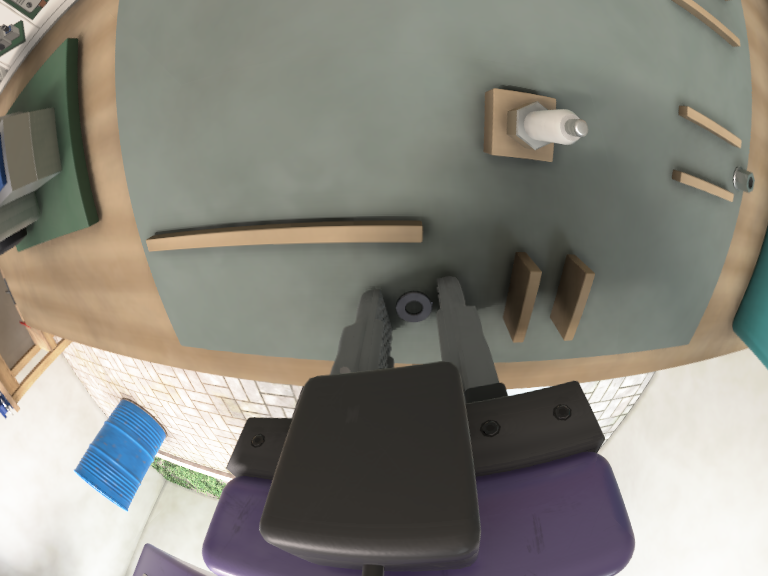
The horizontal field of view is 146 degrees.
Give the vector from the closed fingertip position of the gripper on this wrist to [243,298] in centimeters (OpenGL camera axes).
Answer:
(-9.8, 0.3, -0.6)

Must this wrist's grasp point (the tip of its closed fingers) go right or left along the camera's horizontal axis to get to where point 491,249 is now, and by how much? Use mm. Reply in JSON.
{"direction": "right", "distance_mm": 37}

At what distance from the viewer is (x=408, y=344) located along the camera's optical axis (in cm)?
17.1

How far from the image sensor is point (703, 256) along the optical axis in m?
0.123

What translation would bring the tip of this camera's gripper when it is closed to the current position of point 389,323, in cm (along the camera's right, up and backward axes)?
(-1.3, -0.9, 0.0)

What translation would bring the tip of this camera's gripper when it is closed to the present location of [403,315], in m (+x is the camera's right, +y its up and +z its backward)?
(-0.005, -0.005, -0.001)

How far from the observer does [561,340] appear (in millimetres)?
163

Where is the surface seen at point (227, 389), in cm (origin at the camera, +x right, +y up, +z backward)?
(-91.1, -59.1, -152.0)

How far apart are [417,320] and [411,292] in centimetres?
1.8

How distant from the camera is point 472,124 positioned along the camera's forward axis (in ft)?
0.363

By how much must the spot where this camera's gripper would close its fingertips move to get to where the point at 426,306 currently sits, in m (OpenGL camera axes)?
(0.007, 0.000, 0.003)

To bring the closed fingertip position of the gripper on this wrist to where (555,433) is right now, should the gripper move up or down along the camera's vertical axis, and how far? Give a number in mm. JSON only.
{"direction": "down", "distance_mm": 23}

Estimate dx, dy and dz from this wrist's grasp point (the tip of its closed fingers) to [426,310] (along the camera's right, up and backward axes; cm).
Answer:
(0.7, -0.2, 0.1)

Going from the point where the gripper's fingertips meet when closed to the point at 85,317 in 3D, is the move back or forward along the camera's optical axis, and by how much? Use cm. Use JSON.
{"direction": "forward", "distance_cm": 4.9}

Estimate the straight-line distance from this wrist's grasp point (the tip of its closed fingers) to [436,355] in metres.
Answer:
0.038

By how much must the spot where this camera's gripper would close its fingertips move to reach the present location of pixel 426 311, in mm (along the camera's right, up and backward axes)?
(7, -3, 1)

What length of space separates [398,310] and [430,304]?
0.056ft

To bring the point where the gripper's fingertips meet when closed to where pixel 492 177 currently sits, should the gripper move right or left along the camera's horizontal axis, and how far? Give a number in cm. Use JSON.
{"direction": "right", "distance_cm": 3.3}

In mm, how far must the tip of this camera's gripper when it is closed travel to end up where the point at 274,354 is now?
96

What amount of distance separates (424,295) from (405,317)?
0.055 ft
